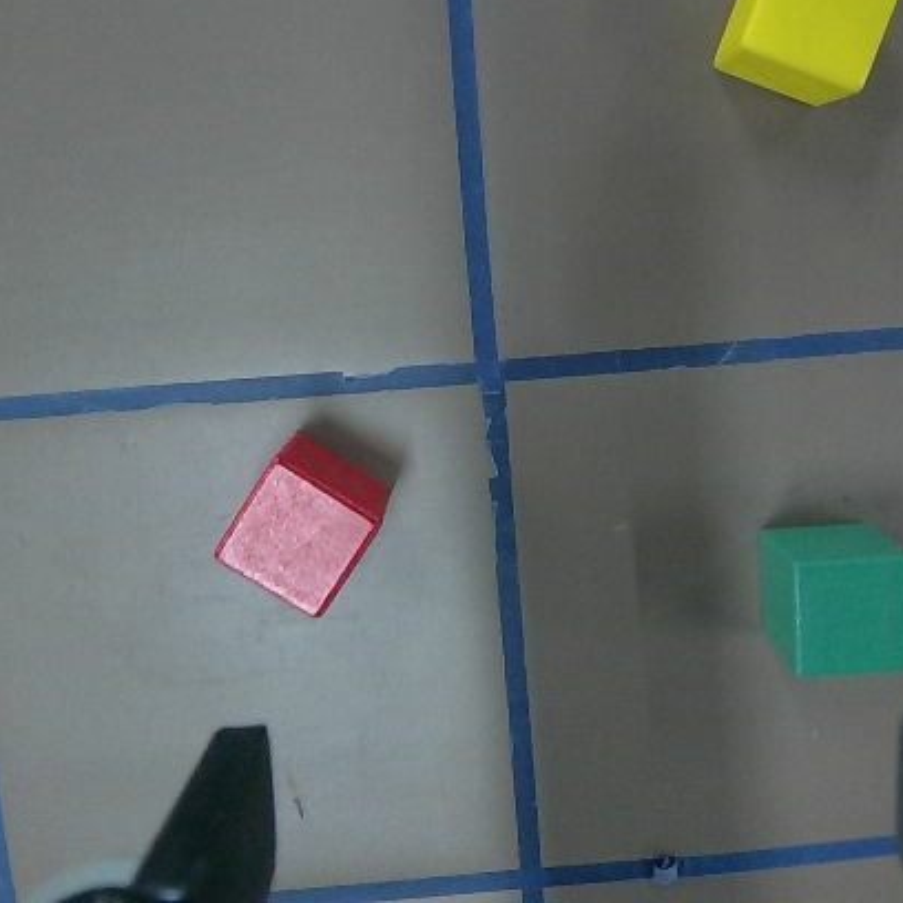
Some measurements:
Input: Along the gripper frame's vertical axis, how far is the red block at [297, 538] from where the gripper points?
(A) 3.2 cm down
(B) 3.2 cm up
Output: A
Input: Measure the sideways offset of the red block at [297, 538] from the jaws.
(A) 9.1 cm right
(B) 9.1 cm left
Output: B
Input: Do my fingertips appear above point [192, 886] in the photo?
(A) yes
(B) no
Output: A
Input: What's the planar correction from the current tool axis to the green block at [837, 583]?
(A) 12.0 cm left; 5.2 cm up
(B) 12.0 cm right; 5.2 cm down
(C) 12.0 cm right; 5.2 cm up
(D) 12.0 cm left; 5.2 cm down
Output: B
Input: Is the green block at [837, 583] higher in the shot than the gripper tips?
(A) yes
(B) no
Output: A
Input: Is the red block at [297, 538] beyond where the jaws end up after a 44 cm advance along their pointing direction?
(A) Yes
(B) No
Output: B
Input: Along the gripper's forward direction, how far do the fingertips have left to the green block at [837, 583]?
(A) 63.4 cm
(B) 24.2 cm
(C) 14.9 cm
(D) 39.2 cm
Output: B
